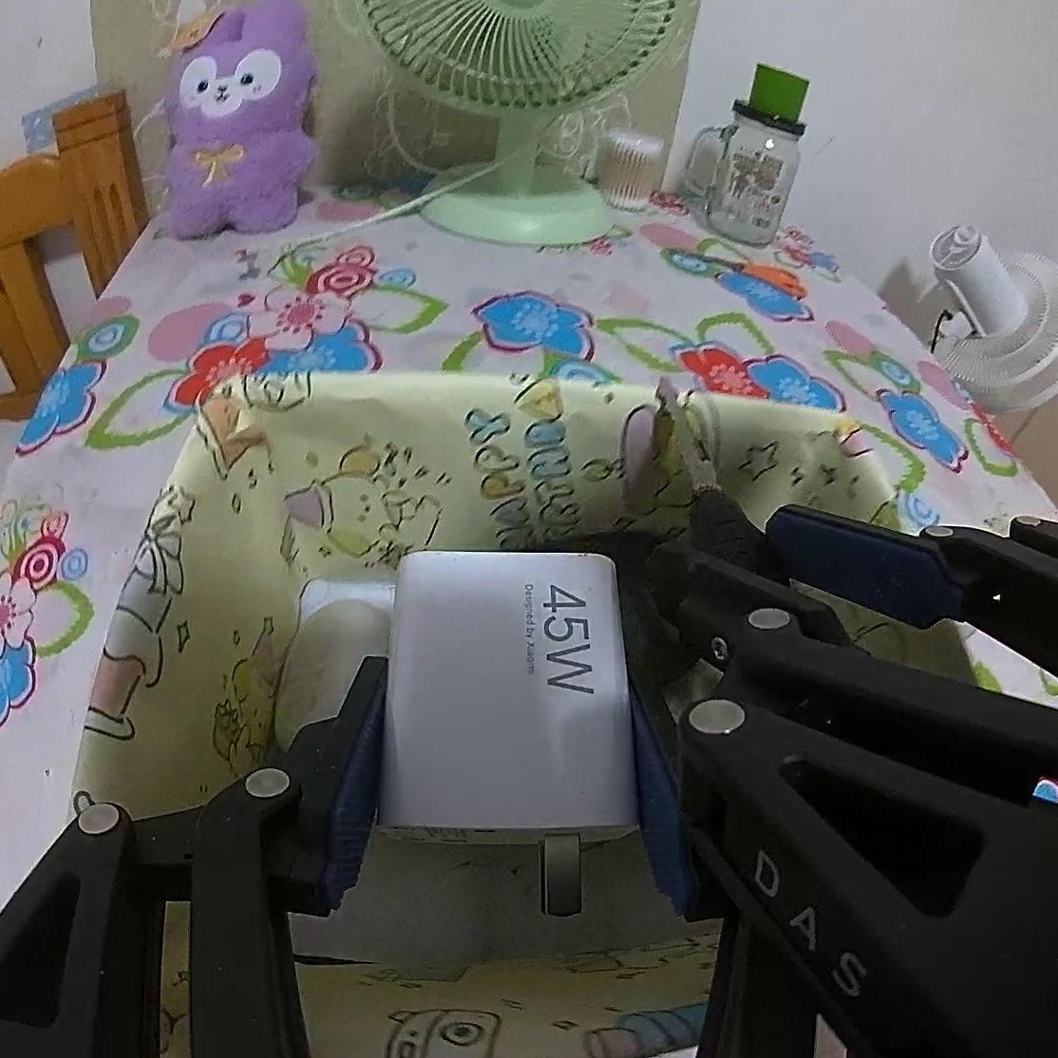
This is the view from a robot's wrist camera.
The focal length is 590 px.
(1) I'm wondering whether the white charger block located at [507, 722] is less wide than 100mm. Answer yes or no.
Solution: Yes.
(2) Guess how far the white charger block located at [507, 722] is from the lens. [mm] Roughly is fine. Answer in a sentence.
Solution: The range from the camera to the white charger block located at [507, 722] is 98mm.
